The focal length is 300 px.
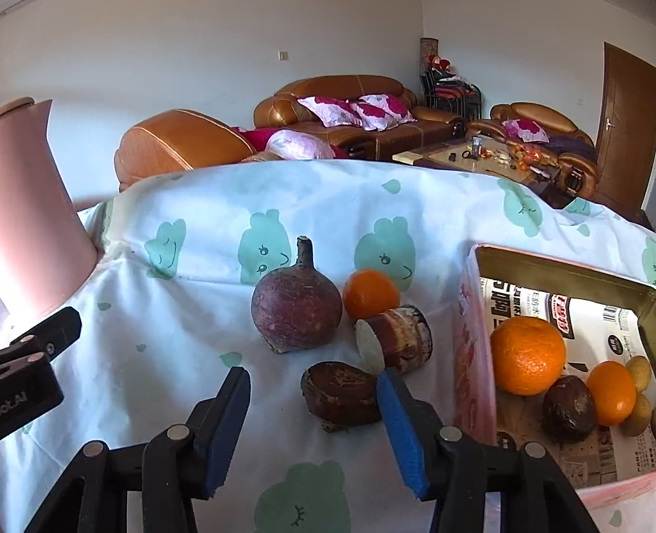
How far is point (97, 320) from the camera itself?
0.611 feet

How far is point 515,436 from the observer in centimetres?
11.6

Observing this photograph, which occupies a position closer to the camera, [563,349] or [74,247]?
[563,349]

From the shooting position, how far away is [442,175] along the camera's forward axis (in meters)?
0.218

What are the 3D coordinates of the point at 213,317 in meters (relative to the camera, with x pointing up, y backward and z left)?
(-0.034, -0.197, 0.079)

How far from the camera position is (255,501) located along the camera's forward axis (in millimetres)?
101

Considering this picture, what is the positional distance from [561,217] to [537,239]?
0.042m

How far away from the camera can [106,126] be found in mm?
1512

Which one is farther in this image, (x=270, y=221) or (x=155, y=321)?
(x=270, y=221)

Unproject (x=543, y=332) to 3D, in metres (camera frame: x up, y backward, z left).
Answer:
(-0.031, -0.125, -0.113)

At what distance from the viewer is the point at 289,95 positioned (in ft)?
7.397

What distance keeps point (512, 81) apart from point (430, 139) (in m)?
1.935

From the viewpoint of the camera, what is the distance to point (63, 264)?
0.719 ft

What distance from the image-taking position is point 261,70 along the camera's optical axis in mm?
2182

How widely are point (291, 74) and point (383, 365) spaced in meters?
2.930

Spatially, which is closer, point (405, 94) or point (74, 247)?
point (74, 247)

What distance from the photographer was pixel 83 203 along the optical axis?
1.603 meters

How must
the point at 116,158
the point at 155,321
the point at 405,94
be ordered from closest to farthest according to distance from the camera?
the point at 155,321 → the point at 116,158 → the point at 405,94

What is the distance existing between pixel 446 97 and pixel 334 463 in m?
4.108

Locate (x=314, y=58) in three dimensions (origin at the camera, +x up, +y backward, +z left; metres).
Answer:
(2.065, -2.459, 0.097)

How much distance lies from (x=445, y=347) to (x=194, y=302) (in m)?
0.177

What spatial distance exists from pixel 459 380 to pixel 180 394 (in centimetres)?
15.3

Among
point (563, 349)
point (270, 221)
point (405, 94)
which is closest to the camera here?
point (563, 349)
